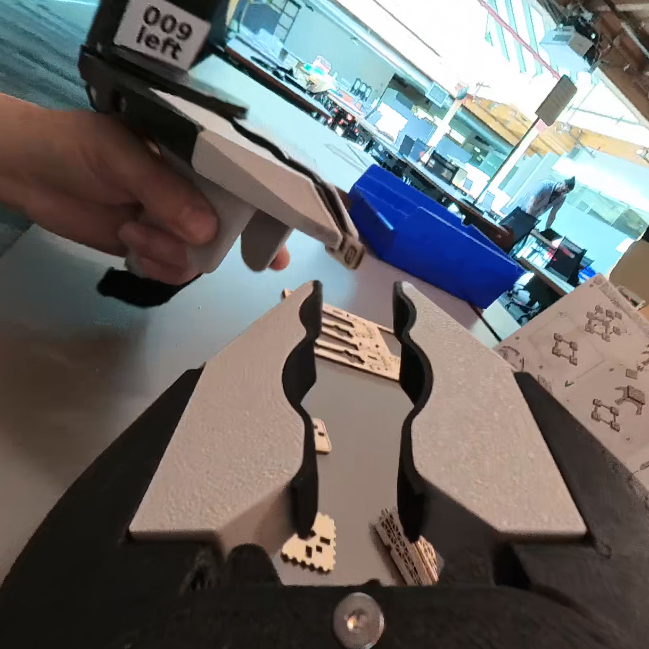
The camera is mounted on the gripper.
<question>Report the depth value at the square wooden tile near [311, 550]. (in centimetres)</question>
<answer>19</answer>
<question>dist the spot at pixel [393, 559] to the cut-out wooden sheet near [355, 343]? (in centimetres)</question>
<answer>20</answer>
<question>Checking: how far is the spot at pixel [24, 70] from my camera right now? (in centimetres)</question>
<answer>249</answer>
